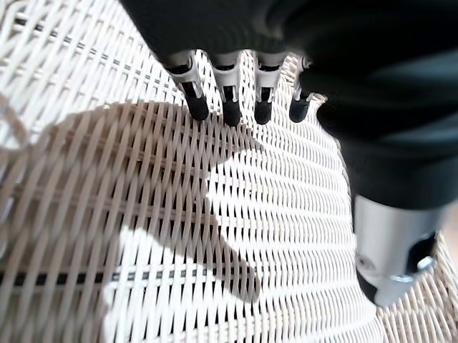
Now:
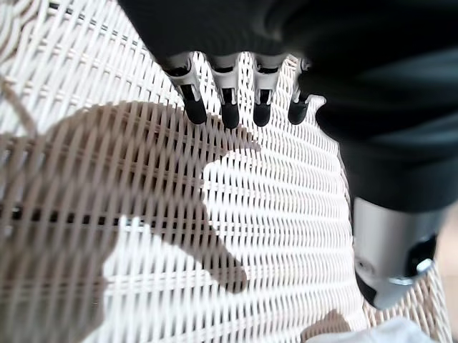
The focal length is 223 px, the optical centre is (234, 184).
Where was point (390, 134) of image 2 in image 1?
on the gripper
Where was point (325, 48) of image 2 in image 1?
on the gripper
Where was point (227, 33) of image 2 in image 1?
on the gripper
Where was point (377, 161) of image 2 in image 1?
on the gripper
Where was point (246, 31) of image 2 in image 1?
on the gripper
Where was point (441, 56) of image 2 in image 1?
on the gripper
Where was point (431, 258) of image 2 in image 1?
on the gripper
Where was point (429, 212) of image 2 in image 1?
on the gripper
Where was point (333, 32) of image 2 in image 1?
on the gripper
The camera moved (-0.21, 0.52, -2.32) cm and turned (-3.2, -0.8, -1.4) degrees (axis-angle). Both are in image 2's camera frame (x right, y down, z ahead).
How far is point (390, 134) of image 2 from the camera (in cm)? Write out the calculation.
Same point in image 1: it moves with the camera, so can't triangulate
Depth by eye ~ 4.9 cm
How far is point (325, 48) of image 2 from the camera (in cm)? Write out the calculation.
Same point in image 1: it moves with the camera, so can't triangulate
Depth by eye ~ 4.9 cm
